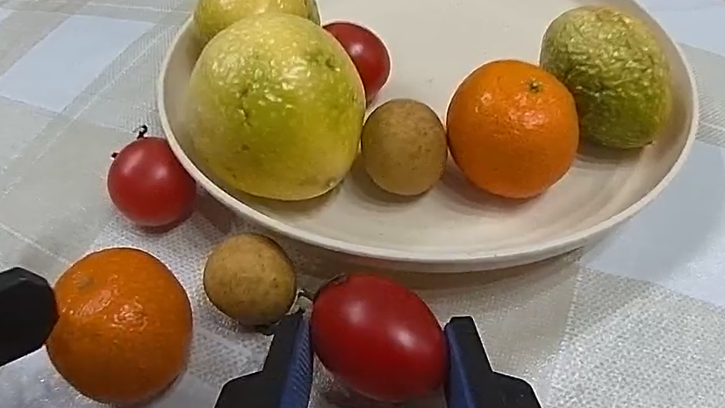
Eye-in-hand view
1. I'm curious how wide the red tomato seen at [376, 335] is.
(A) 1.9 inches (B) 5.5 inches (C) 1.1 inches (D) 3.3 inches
(C) 1.1 inches
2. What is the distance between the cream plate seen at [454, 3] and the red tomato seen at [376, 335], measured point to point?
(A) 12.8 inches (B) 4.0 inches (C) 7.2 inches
(C) 7.2 inches
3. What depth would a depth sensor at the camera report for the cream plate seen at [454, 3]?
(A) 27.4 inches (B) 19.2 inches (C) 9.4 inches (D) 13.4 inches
(C) 9.4 inches
